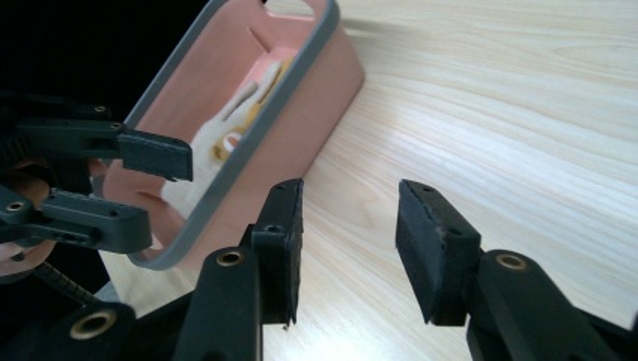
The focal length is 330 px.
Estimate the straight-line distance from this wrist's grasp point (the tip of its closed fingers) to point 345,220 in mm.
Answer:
164

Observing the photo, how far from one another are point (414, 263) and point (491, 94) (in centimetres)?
21.4

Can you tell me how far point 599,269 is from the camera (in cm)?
18.0

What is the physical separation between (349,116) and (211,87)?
0.616 feet

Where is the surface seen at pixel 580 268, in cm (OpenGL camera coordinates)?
(14.9, -5.0, -18.4)

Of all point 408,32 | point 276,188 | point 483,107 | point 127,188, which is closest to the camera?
point 276,188

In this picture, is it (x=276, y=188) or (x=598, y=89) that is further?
(x=598, y=89)

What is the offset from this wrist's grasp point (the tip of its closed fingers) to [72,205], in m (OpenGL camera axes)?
(-0.101, -0.003, -0.009)

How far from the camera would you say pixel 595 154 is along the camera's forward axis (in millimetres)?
202

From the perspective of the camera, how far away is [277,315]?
0.250 ft

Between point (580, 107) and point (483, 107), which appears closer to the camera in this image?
point (580, 107)

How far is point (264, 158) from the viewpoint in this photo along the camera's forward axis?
26.0 centimetres

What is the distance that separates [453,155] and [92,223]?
22.8 cm

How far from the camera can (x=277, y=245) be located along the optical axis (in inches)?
2.81

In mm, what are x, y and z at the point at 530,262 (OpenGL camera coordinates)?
(44, -17, -67)

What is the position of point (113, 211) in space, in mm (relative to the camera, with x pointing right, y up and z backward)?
(-78, -12, -124)

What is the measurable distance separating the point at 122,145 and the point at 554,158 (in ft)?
0.871

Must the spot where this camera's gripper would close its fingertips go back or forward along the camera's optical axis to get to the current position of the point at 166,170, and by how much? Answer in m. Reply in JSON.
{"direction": "forward", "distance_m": 0.076}

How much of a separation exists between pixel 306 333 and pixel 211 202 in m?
0.124

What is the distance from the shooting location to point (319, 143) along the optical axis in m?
0.309

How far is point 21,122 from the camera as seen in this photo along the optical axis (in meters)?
0.172

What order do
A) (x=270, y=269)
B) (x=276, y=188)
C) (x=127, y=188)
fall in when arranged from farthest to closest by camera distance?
(x=127, y=188) > (x=276, y=188) > (x=270, y=269)

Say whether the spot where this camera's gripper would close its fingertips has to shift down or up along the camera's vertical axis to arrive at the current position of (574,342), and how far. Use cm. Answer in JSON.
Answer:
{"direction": "down", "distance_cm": 1.7}

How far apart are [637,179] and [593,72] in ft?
0.263

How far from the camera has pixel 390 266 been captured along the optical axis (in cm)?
23.9

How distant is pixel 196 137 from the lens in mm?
343

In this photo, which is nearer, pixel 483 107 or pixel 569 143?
pixel 569 143
